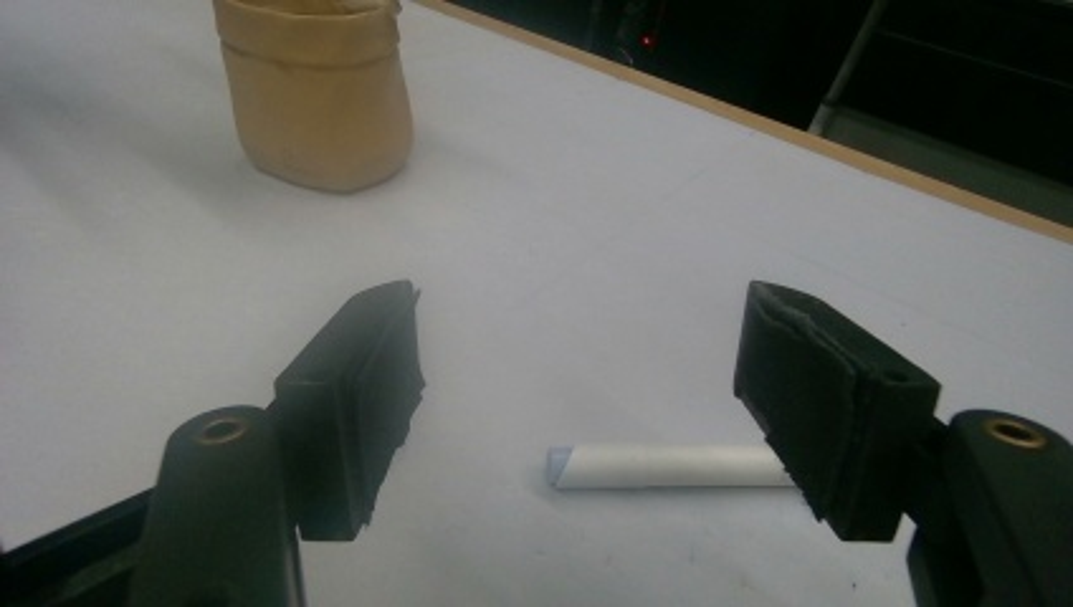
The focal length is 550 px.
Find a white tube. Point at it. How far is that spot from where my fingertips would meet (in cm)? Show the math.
Where the fingertips would meet: pixel (578, 335), depth ≈ 11.2 cm
White tube: pixel (671, 464), depth ≈ 16.0 cm
Forward = object depth - fingertip depth = 16.0 - 11.2 = 4.8 cm
Right of the fingertips ≈ 3.1 cm
Down from the fingertips ≈ 4.0 cm
Distance = √(forward² + right² + down²) = √(4.8² + 3.1² + 4.0²) = 7.0 cm
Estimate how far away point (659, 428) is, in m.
0.18
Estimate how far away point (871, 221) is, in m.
0.32
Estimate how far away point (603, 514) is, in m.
0.16
